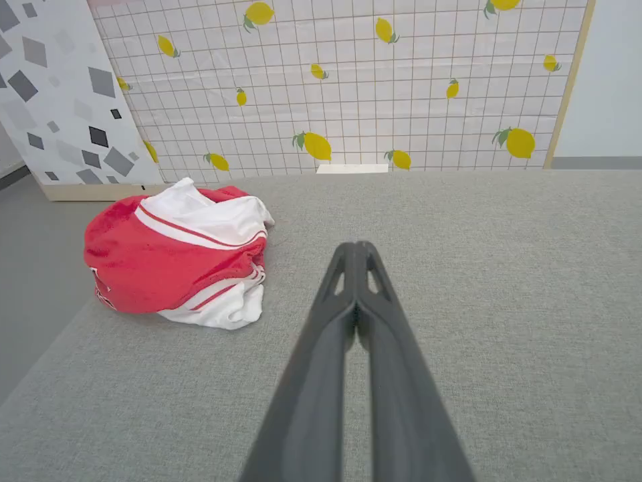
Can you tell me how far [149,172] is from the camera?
1.151 meters

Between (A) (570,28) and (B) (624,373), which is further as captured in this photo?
(A) (570,28)

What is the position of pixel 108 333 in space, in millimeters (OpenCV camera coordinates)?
(-194, 84, 309)

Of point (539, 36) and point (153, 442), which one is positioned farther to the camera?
point (539, 36)

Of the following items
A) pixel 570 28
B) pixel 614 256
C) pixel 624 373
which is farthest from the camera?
pixel 570 28

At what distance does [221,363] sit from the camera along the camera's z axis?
0.259 metres

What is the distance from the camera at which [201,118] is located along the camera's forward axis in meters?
0.990

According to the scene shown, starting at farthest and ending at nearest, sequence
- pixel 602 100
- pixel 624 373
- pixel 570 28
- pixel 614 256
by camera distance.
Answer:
pixel 602 100, pixel 570 28, pixel 614 256, pixel 624 373

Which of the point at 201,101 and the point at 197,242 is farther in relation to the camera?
the point at 201,101

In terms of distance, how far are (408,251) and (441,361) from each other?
0.118m

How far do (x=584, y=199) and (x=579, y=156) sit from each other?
909mm

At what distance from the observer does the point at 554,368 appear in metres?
0.213

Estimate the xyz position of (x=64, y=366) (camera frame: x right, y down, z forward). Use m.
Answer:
(-0.220, 0.108, 0.290)

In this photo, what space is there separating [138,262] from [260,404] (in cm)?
16.6

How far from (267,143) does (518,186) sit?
77.1 centimetres

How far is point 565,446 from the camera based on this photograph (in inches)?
7.14

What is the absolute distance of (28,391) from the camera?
0.281 metres

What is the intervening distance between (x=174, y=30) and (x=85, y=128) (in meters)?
0.487

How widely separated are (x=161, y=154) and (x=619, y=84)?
1.449 metres

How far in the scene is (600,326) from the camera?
22.8 cm

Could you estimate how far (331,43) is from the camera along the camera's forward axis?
0.800 meters

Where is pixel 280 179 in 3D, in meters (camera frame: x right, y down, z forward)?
(-0.062, -0.098, 0.513)

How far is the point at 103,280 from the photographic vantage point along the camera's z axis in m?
0.297
